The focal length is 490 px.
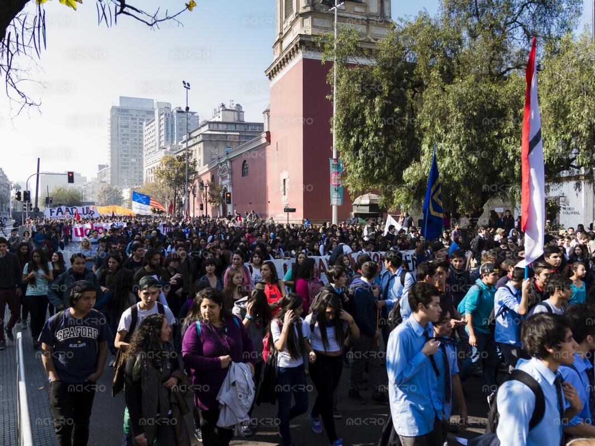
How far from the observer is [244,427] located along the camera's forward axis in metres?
5.22

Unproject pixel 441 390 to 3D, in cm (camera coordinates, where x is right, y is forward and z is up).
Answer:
(103, 355, -120)

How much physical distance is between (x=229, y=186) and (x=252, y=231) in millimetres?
35371

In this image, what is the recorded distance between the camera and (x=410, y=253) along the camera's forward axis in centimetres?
1313

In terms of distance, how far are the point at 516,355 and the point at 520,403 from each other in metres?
3.03

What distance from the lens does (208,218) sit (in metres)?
50.3

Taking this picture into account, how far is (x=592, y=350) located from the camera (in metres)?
3.72

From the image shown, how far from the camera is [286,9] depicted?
37965mm

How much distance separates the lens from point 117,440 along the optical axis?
4.96 m

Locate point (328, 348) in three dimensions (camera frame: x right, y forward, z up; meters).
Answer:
(0.30, 4.90, -1.25)

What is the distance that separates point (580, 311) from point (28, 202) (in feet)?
104

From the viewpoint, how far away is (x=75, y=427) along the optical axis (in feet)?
14.0

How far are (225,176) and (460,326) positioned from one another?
4911 centimetres

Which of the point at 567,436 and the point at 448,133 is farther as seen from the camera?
the point at 448,133

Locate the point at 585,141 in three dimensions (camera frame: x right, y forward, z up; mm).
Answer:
(9493, 16388, 2691)

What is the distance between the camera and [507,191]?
1919 cm

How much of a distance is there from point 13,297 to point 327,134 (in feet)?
88.7

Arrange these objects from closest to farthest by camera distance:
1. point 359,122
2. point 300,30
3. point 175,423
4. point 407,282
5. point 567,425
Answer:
point 567,425 → point 175,423 → point 407,282 → point 359,122 → point 300,30

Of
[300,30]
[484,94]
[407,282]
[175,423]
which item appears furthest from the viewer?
[300,30]

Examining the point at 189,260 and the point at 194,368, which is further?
the point at 189,260

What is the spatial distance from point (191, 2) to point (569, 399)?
3.82 meters

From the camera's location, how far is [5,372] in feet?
23.0

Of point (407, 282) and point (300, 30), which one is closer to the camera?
point (407, 282)
